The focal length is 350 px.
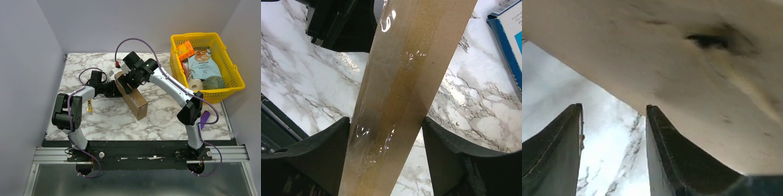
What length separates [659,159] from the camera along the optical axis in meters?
0.094

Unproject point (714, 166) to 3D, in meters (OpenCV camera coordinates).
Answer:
(0.014, 0.016, 0.086)

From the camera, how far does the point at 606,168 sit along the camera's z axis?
0.782ft

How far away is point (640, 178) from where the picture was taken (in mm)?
266

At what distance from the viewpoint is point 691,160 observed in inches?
3.55

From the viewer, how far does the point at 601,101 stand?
0.220 m

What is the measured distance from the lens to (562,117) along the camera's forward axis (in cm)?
12.6

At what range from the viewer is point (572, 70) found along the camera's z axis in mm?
199

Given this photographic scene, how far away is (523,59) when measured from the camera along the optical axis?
175 millimetres

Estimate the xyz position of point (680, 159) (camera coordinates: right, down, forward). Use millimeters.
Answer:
(7, 15, 91)

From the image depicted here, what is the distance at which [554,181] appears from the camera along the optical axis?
0.306ft
